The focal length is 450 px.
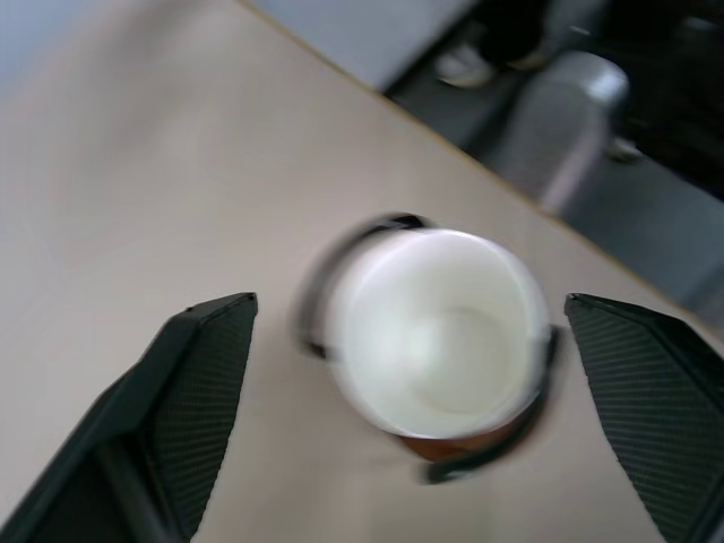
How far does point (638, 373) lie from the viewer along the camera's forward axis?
7.7cm

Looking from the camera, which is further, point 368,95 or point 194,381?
point 368,95

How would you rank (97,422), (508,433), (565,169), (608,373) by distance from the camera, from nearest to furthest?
1. (97,422)
2. (608,373)
3. (508,433)
4. (565,169)

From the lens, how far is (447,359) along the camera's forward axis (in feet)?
0.60

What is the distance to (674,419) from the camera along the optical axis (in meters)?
0.07

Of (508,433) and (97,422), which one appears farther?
(508,433)

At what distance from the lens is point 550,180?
0.38m

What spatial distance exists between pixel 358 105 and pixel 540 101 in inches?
5.87

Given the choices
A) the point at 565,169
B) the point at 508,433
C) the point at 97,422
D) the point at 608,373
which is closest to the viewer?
the point at 97,422

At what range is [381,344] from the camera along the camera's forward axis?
18.4 cm

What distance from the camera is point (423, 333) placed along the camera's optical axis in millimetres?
187

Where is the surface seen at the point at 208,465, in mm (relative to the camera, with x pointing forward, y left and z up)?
(74, 26, -32)

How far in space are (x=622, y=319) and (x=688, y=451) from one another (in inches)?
0.95

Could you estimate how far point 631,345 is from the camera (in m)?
0.08

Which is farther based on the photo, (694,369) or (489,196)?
(489,196)

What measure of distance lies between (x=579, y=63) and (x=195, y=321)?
370 mm

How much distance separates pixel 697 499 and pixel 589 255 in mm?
212

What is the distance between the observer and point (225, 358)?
82mm

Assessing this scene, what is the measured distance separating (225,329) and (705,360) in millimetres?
79

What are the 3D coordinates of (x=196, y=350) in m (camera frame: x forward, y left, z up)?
(0.070, 0.026, -0.012)

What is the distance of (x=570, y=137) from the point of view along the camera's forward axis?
35.2 cm

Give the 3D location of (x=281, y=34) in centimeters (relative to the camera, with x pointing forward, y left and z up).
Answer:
(37.1, 6.8, 20.1)
